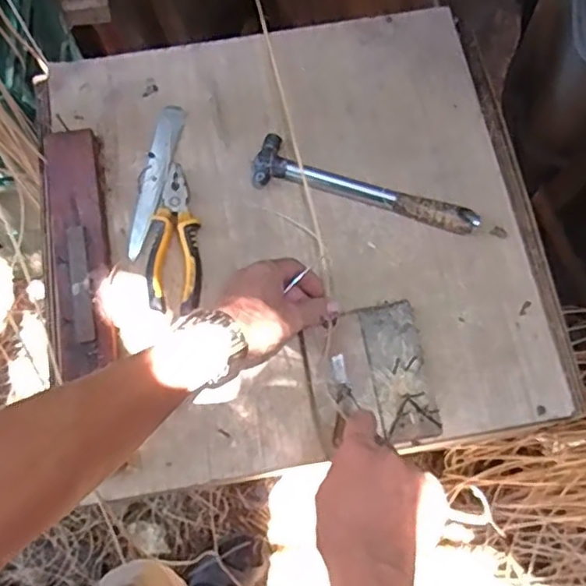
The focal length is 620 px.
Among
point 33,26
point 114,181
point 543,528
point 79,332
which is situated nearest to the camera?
point 79,332

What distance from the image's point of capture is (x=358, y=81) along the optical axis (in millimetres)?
687

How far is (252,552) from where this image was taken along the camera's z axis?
1.194 metres

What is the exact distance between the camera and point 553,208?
3.590 ft

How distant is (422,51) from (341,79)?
10.2 centimetres

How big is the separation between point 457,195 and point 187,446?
37.2 centimetres

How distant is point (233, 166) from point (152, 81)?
0.463ft

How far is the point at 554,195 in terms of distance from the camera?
3.514 feet

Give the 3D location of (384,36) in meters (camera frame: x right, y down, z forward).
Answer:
(0.104, -0.292, 0.708)

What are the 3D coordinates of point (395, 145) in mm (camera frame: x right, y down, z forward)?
(109, -158, 665)

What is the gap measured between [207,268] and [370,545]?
0.318 metres

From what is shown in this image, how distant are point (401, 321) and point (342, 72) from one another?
0.965 feet

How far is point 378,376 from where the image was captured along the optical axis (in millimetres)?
567

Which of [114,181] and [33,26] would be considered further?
[33,26]

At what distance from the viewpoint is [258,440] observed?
57.5cm

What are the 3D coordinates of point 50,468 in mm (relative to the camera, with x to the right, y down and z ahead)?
(-143, 103, 367)

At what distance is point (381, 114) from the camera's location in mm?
676

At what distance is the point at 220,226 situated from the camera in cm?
64.0

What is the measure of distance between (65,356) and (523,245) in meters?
0.458

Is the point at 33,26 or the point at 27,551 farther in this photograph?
the point at 27,551

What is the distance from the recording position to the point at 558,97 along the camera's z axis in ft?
3.140

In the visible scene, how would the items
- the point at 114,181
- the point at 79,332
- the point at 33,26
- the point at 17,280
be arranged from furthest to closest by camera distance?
the point at 17,280 > the point at 33,26 > the point at 114,181 > the point at 79,332

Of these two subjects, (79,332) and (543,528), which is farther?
(543,528)
